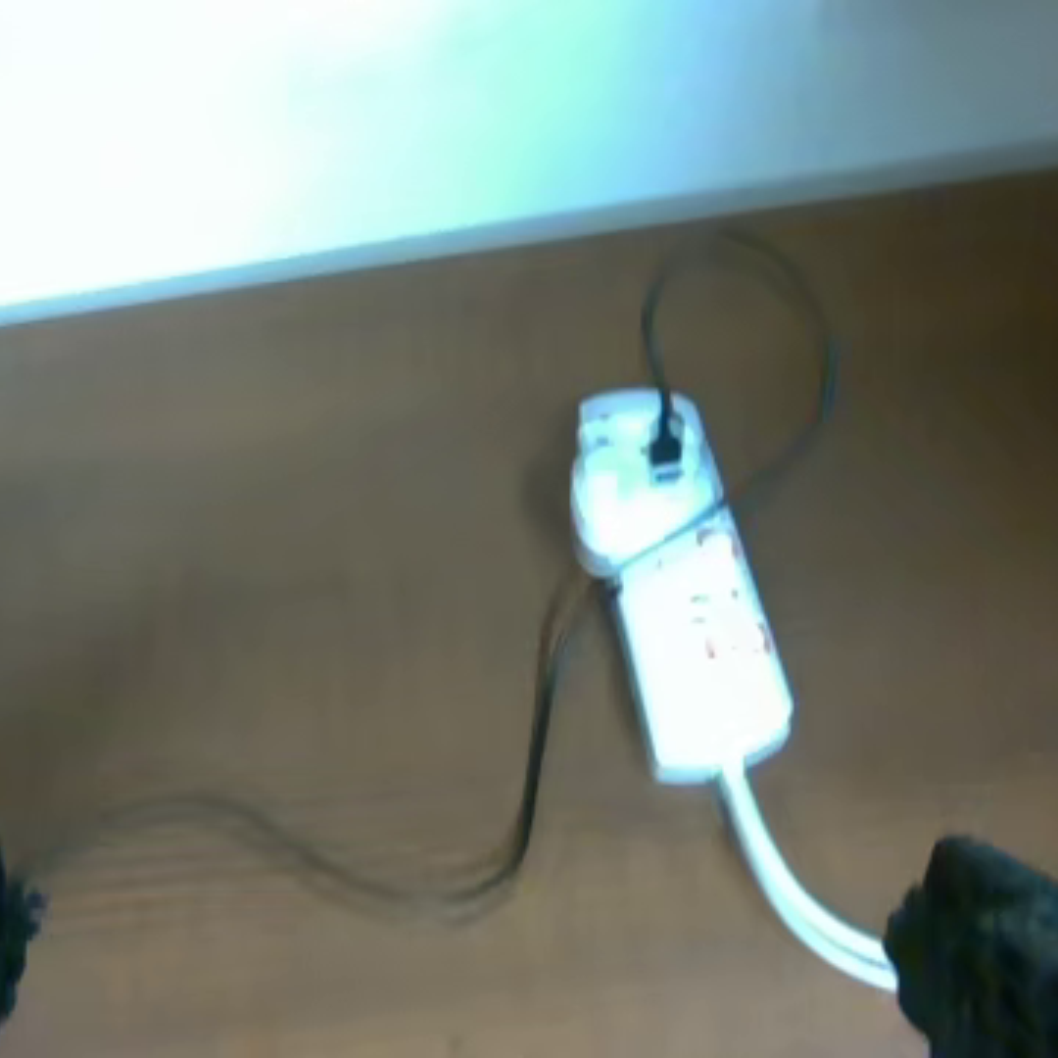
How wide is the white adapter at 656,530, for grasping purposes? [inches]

about 2.7 in

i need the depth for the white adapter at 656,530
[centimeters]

about 46.7 cm

